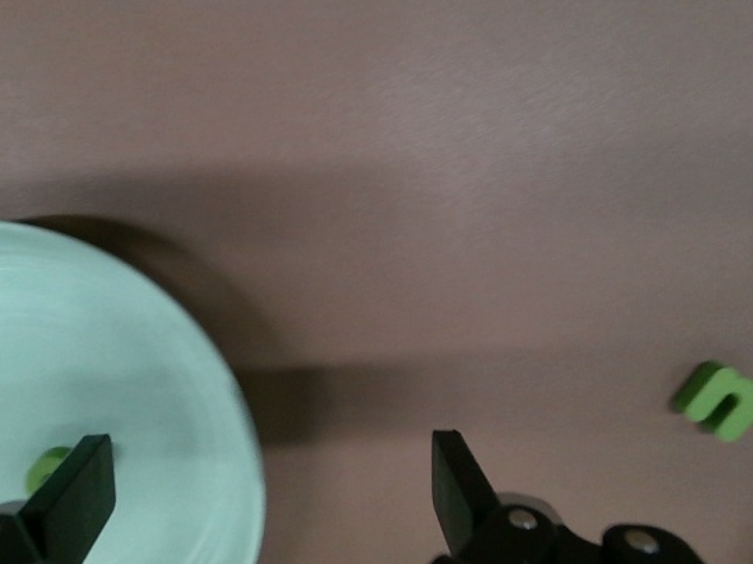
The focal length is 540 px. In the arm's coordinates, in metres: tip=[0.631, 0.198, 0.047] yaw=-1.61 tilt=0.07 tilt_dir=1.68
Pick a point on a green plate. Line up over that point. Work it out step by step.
Green plate: at (13, 342)
Spot straight below the gripper: (289, 377)
Error right in the image ≈ -0.109 m
Error up in the image ≈ 0.016 m
Image right, in the arm's axes = (cos(yaw), sin(yaw)) = (cos(-1.61), sin(-1.61)) = (-0.039, -0.999)
Image up, in the arm's axes = (-sin(yaw), cos(yaw)) = (0.999, -0.039)
Move = error right × image right + error up × image up = -0.109 × (-0.039, -0.999) + 0.016 × (0.999, -0.039) = (0.020, 0.108) m
Target = tip + move = (0.631, 0.198) + (0.020, 0.108) = (0.651, 0.306) m
Distance to move = √(0.020² + 0.108²) = 0.110 m
Lined up before the move (within 0.02 m)? 0.110 ≥ 0.02, so no
